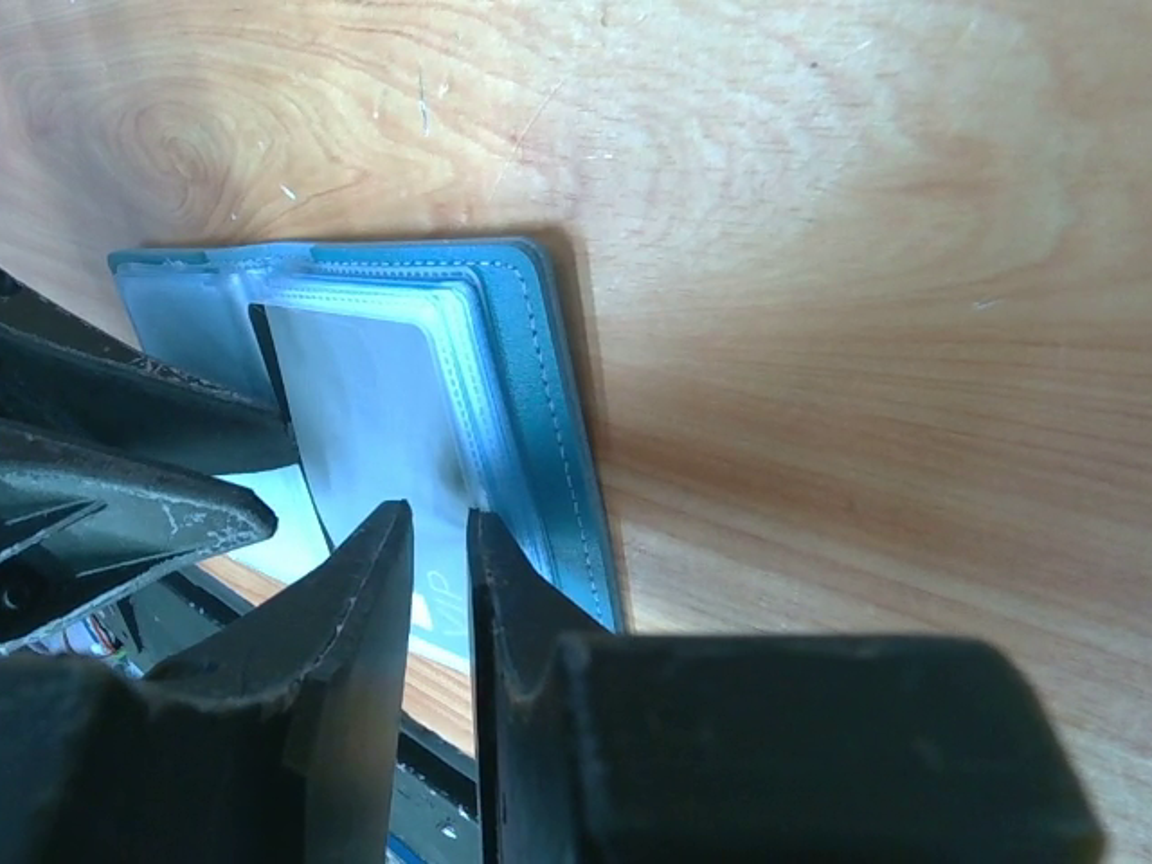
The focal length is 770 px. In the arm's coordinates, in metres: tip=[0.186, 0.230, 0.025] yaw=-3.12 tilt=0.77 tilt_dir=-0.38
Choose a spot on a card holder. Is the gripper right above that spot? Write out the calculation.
Card holder: at (555, 432)
Where the gripper would land: (451, 512)
Offset right in the picture ≈ 0.021 m
Offset up in the picture ≈ 0.026 m
Picture right, in the arm's axes = (cos(yaw), sin(yaw)) = (cos(-3.12), sin(-3.12)) = (-1.000, -0.022)
Picture up, in the arm's axes = (-sin(yaw), cos(yaw)) = (0.022, -1.000)
Move = offset right * picture right + offset up * picture up = 0.021 * (-1.000, -0.022) + 0.026 * (0.022, -1.000) = (-0.020, -0.026) m
Target = tip + move = (0.186, 0.230) + (-0.020, -0.026) = (0.166, 0.204) m
Distance to move = sqrt((-0.020)^2 + (-0.026)^2) = 0.033 m
Lined up (within 0.02 m)? 0.033 >= 0.02, so no
